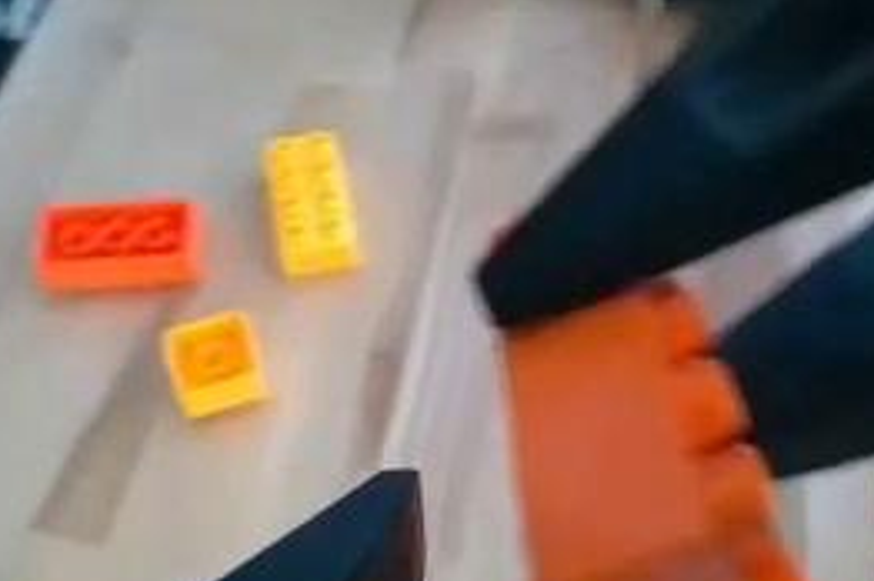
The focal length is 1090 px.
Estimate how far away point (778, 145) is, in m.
0.127
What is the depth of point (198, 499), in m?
0.422
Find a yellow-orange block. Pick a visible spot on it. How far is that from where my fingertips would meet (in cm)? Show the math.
Where the fingertips would meet: pixel (671, 510), depth ~ 10.9 cm
Yellow-orange block: pixel (215, 362), depth ~ 43.5 cm
Forward = object depth - fingertip depth = 43.5 - 10.9 = 32.6 cm
Right of the fingertips ~ -15.2 cm
Down from the fingertips ~ -0.4 cm
Straight-line distance = sqrt(forward**2 + right**2 + down**2) = sqrt(32.6**2 + (-15.2)**2 + (-0.4)**2) = 36.0 cm
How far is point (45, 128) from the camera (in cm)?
50.9
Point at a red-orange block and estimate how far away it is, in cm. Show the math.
Position in the image: (118, 245)
Opposite edges: (36, 250), (196, 242)
Size in the image = sqrt((196 - 36)**2 + (250 - 242)**2) = 160 px
Real size ~ 6.5 cm
Distance = focal length * real size / size in the image = 1090 * 6.5 / 160 = 44.3 cm
